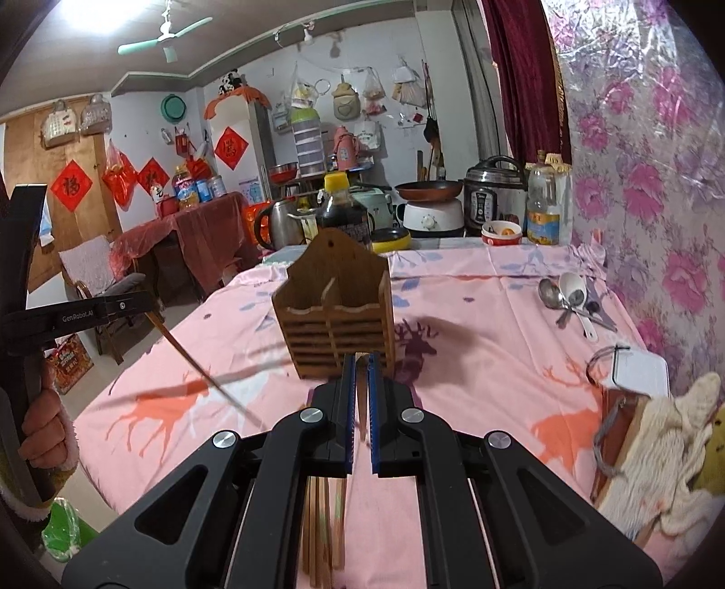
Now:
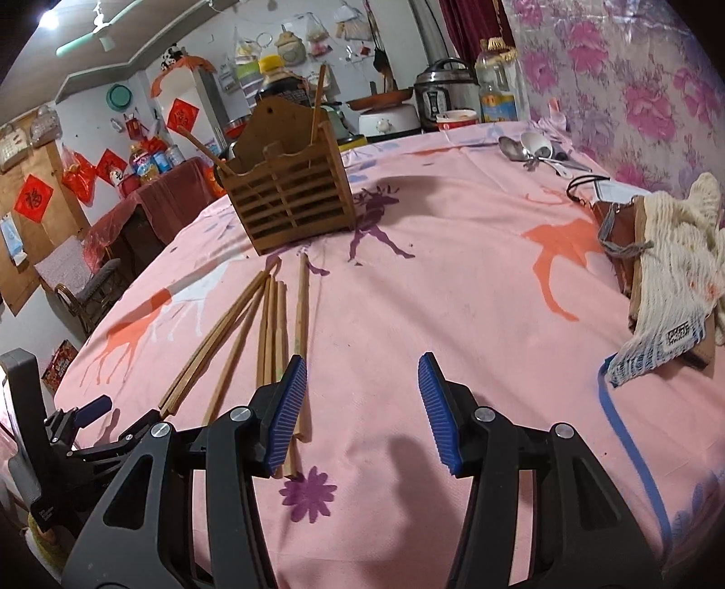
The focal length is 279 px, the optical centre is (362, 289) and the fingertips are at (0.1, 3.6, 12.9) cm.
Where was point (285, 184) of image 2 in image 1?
[337, 332]
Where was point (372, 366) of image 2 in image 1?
[394, 529]
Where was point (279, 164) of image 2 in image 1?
[334, 315]
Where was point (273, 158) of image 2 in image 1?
[330, 307]
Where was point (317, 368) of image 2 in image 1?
[352, 520]
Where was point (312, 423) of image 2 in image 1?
[345, 557]
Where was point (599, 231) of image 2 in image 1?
[597, 431]
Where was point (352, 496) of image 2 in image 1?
out of view
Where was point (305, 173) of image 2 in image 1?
[358, 328]
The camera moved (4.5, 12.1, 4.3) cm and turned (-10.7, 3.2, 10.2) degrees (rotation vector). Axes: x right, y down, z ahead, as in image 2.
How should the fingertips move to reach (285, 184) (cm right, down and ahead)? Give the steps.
Same point in image 1: (337, 332)
Lens distortion: too large to triangulate
Depth by eye ≈ 31.0 cm
Right of the camera ≈ -9.3 cm
Down from the camera ≈ -12.6 cm
Offset = (right, down, depth) - fingertips = (-9.3, -12.6, 31.0) - (0.1, 3.6, 12.9) = (-9.4, -16.2, 18.1) cm
Between the fingers? no
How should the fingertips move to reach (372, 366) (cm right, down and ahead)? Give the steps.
Same point in image 1: (394, 529)
Lens distortion: too large to triangulate
Depth by eye ≈ 17.6 cm
Right of the camera = (x - centre x) · depth / focal length = (372 - 362) · 17.6 / 279 = 0.6 cm
Down from the camera = (y - centre y) · depth / focal length = (366 - 289) · 17.6 / 279 = 4.9 cm
Offset = (right, down, depth) - fingertips = (0.6, 4.9, 17.6) - (0.1, 3.6, 12.9) = (0.5, 1.3, 4.7) cm
Between the fingers? no
